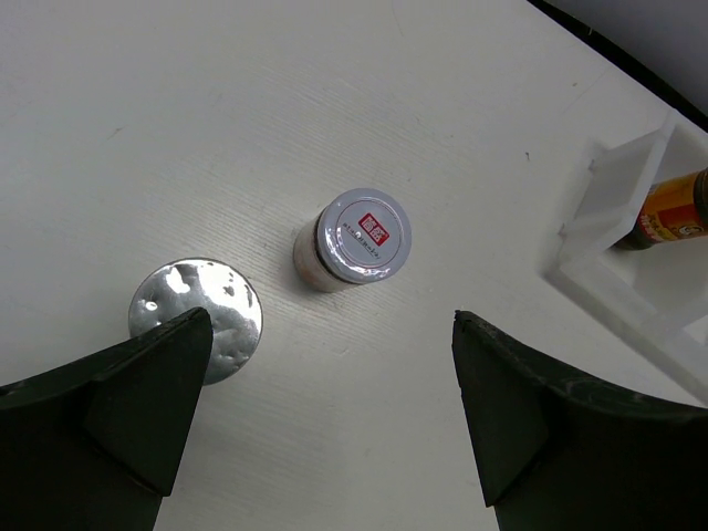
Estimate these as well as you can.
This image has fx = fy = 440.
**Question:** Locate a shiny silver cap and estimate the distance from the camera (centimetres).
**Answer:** 236,321, 19.7cm

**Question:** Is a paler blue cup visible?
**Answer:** no

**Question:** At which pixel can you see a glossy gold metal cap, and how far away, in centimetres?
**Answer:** I don't see a glossy gold metal cap.

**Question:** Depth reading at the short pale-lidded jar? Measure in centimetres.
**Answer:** Close to 27.2cm.

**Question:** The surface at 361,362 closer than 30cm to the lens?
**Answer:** no

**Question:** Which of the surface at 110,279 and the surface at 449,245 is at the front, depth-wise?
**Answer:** I'd say the surface at 110,279.

